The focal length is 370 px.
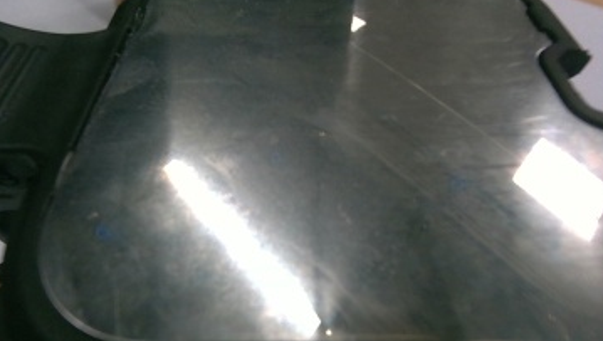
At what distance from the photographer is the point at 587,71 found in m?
0.216

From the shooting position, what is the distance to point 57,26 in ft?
0.908

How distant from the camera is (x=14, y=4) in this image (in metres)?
0.300

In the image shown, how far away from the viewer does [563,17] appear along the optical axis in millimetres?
247

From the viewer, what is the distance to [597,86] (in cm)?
20.8
